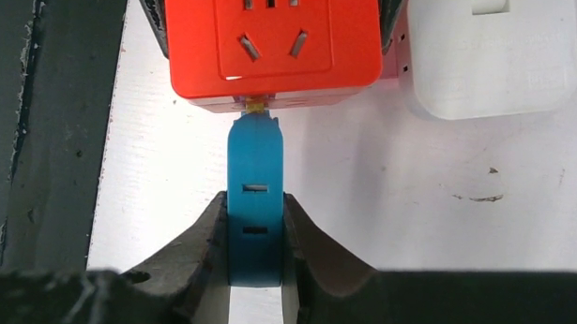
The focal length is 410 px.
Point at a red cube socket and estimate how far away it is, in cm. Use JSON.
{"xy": [275, 36], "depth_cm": 11.0}
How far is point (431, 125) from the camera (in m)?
0.23
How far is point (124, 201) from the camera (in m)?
0.26
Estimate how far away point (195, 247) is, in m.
0.09
